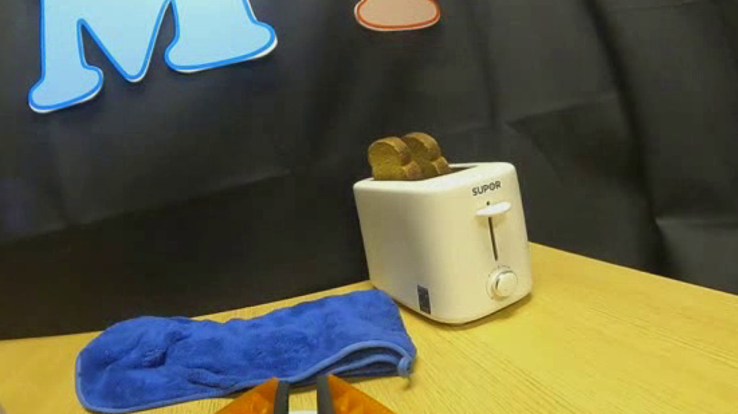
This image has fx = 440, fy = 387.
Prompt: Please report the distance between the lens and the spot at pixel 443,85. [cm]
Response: 64 centimetres

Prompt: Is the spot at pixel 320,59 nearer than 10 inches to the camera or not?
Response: no

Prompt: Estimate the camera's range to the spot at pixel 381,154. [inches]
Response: 19 inches

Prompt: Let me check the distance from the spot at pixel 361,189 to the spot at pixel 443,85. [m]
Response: 0.26 metres

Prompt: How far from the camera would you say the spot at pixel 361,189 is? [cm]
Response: 51 centimetres

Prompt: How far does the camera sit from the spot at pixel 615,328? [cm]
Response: 31 centimetres

